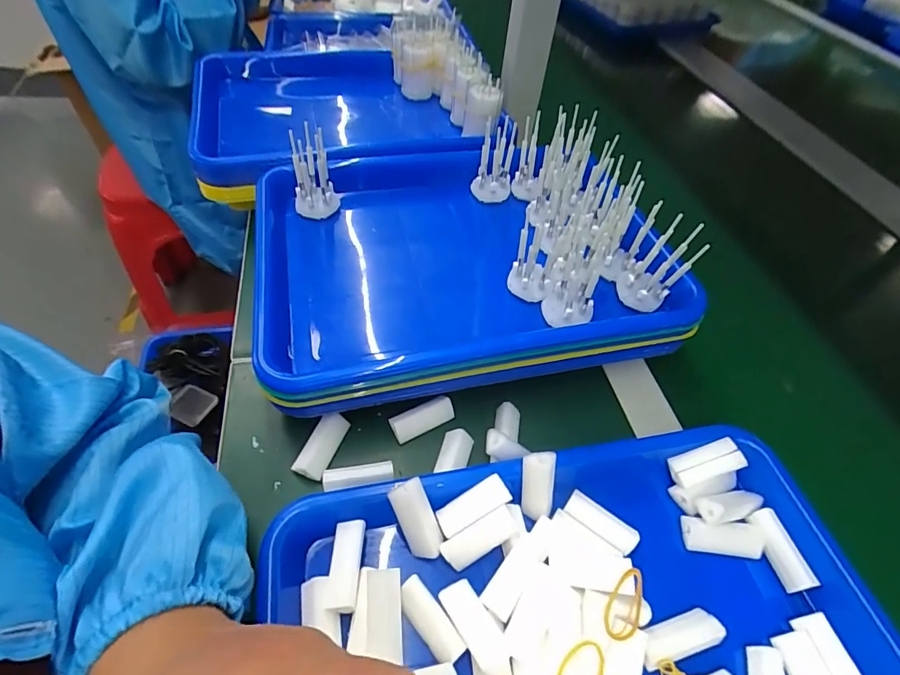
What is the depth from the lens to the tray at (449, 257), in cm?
38.6
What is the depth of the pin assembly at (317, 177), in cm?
41.1
